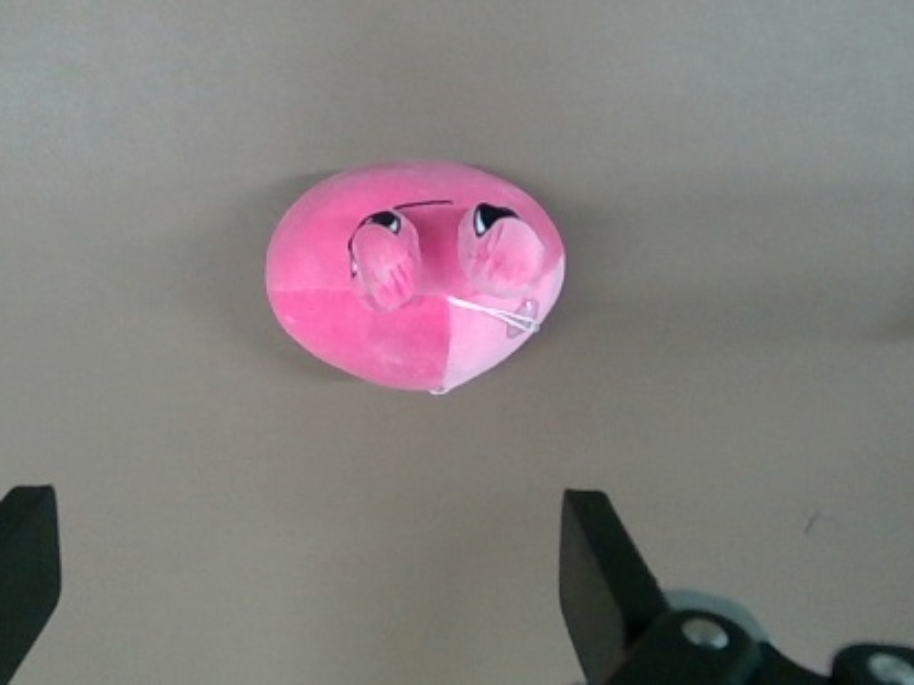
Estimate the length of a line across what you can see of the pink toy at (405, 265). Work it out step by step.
Real size ≈ 16.8 cm
Endpoints: (291, 209), (534, 330)
Apparent size = sqrt((534 - 291)^2 + (330 - 209)^2) = 271 px
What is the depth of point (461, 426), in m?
0.642
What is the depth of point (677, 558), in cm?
65.9
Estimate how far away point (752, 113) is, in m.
0.628
